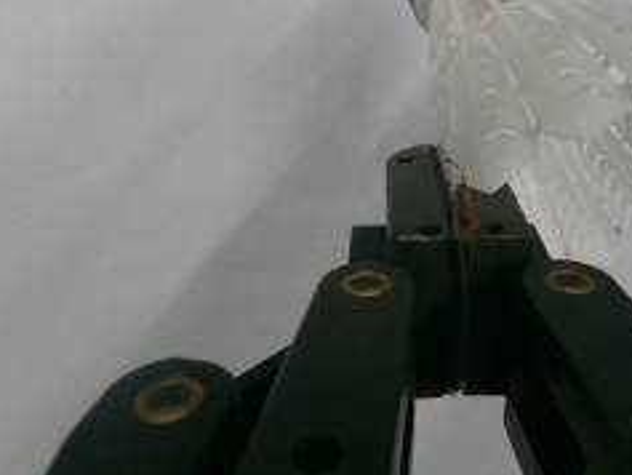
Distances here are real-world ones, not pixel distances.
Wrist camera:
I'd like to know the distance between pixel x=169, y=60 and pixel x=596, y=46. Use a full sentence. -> The 3D distance between pixel x=169, y=60 and pixel x=596, y=46 comes to 11.0 cm.
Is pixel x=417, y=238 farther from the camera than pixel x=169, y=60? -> no
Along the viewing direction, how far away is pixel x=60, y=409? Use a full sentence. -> Along the camera's viewing axis, pixel x=60, y=409 is 14.1 cm out.
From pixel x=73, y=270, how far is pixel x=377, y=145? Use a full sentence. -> The vector from pixel x=73, y=270 to pixel x=377, y=145 has a length of 8.1 cm.
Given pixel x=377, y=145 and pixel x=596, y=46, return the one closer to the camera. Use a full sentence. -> Pixel x=377, y=145 and pixel x=596, y=46 differ in depth, and the closer of them is pixel x=596, y=46.
